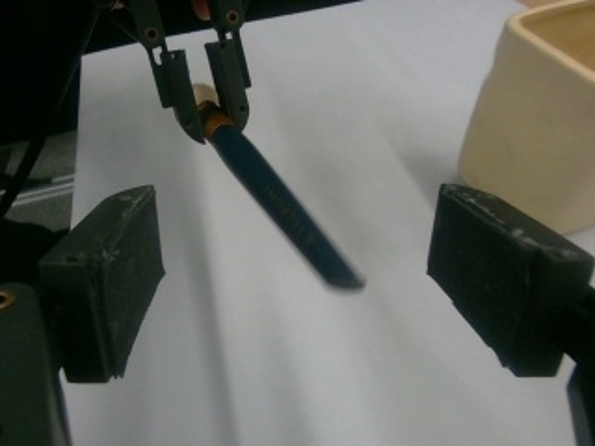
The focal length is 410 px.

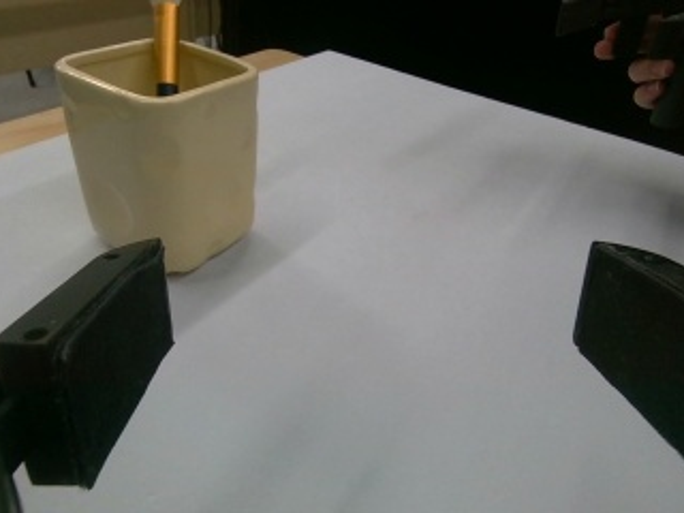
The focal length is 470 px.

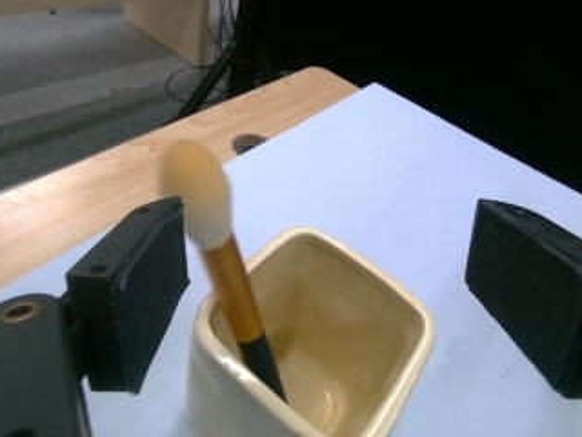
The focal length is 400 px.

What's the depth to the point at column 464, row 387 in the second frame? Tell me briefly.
About 24.4 centimeters.

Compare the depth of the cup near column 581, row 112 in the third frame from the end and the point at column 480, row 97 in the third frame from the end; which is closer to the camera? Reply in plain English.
The cup near column 581, row 112 in the third frame from the end, it seems.

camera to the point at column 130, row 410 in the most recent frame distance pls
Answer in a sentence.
Its depth is about 22.1 centimeters.

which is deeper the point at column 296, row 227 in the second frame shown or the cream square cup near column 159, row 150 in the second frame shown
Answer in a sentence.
The point at column 296, row 227 in the second frame shown is the farther one.

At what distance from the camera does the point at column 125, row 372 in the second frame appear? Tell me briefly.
Approximately 7.7 centimeters.

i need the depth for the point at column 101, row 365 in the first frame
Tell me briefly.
Maybe 7.0 centimeters.

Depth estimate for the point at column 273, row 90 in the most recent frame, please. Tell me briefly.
54.5 centimeters or so.

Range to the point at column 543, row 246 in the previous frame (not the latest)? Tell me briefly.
35.5 centimeters from the camera.

